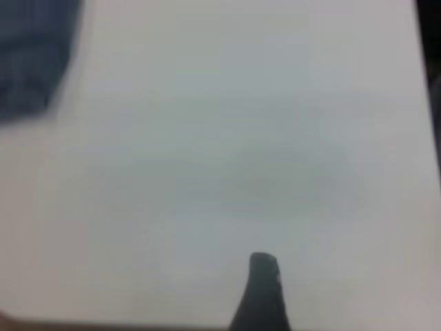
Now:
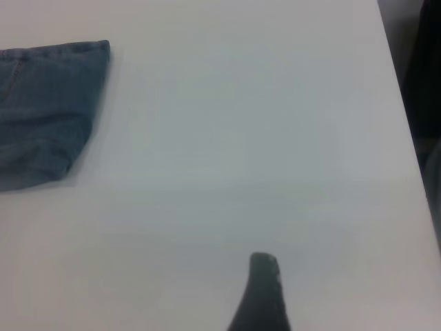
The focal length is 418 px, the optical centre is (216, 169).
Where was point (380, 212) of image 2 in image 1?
[384, 160]
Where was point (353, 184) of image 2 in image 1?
[358, 129]
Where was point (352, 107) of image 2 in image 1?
[360, 42]
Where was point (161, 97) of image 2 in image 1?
[149, 30]
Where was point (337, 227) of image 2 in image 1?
[338, 176]
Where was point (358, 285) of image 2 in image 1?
[358, 236]
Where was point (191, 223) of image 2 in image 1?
[184, 172]
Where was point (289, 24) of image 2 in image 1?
out of view
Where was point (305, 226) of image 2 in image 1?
[305, 175]
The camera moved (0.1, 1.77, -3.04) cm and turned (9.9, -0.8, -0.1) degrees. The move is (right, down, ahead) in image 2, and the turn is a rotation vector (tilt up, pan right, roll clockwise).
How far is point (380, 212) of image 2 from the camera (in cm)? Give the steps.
In image 1: (384, 160)
Lens distortion: small
With the camera's turn undone = (384, 160) rotated by (-9.9, 0.8, 0.1) degrees = (393, 233)
Disparity in y = 233 − 212 = 21 px
Pixels from centre = 233 − 169 = 64 px
Depth = (focal length × move down − pixels from centre × move ahead) / disparity = (418 × 1.77 − 64 × (-3.04)) / 21 = (739.86 − (-194.56)) / 21 = 934.42 / 21 = 44.5 cm
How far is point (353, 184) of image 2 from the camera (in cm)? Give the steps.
In image 1: (358, 129)
Lens distortion: small
With the camera's turn undone = (358, 129) rotated by (-9.9, 0.8, 0.1) degrees = (364, 202)
Disparity in y = 202 − 184 = 18 px
Pixels from centre = 202 − 169 = 33 px
Depth = (focal length × move down − pixels from centre × move ahead) / disparity = (418 × 1.77 − 33 × (-3.04)) / 18 = (739.86 − (-100.32)) / 18 = 840.18 / 18 = 46.7 cm
